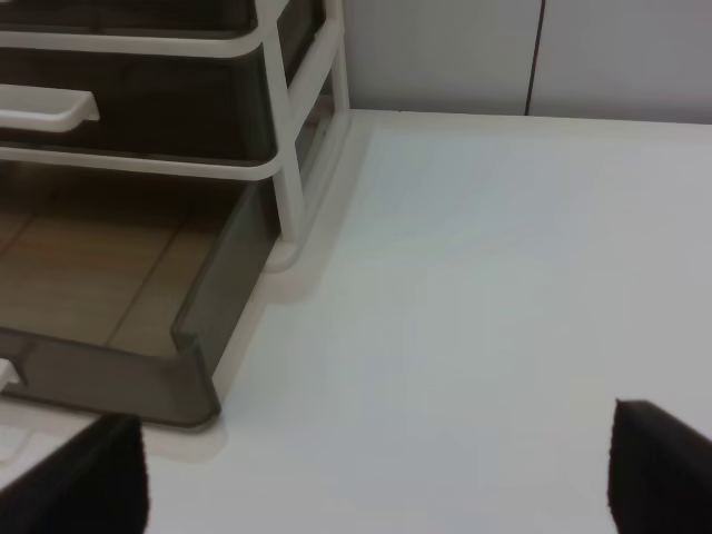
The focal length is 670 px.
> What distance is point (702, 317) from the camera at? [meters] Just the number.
0.409
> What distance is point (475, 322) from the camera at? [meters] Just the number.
0.419
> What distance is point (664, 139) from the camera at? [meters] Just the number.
0.533
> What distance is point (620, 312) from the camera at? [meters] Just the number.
0.417
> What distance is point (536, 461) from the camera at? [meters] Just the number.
0.110
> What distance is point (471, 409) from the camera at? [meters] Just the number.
0.375
